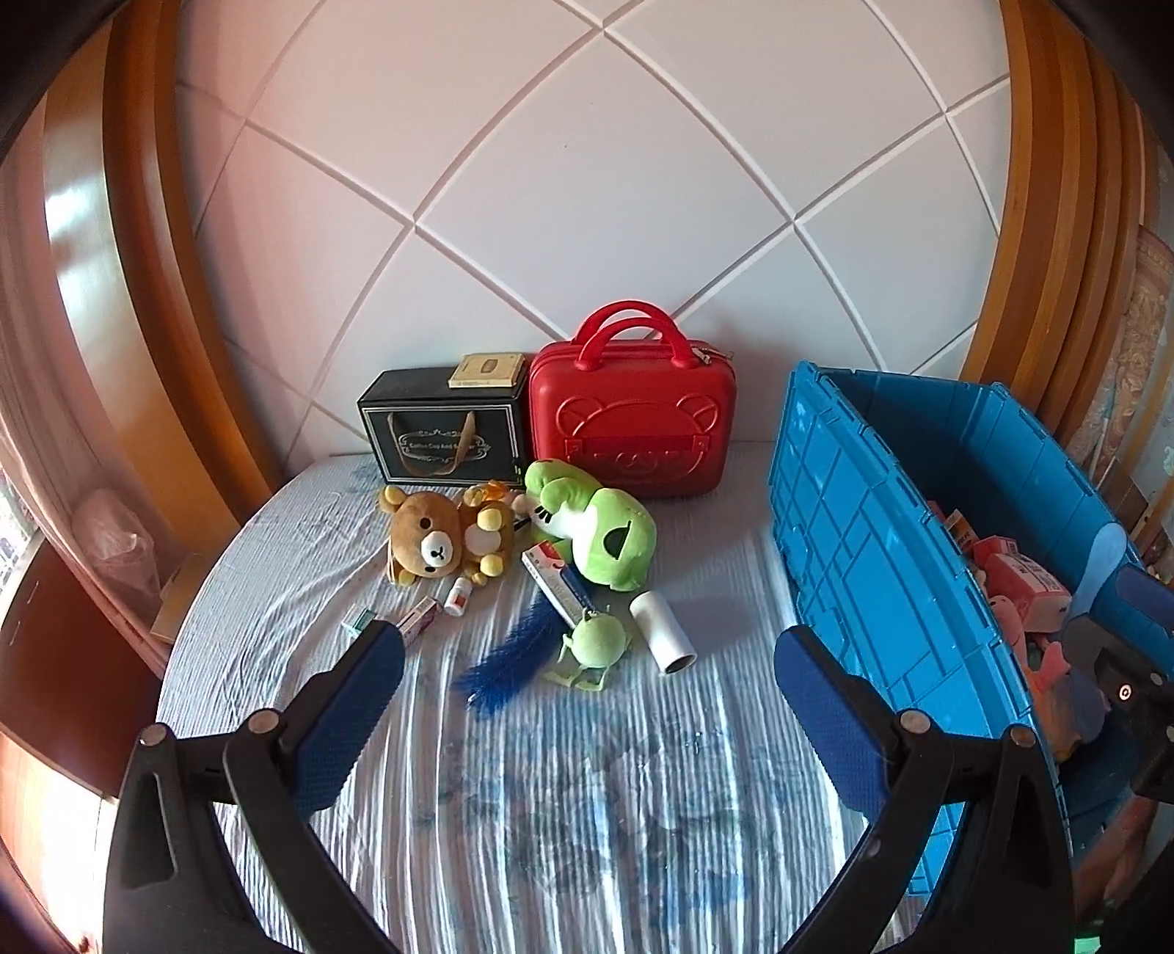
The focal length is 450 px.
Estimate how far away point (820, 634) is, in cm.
42.7
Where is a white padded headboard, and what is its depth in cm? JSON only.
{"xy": [588, 183], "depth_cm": 54.4}
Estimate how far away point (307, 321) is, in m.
0.665
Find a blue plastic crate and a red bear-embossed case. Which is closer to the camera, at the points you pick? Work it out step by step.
Blue plastic crate: pixel (865, 558), depth: about 34.6 cm
Red bear-embossed case: pixel (632, 428), depth: about 62.4 cm
Comparison: 34.6 < 62.4
Closer to the camera: blue plastic crate
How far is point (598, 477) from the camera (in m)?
0.674
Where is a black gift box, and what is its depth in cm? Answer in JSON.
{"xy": [443, 432], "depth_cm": 68.9}
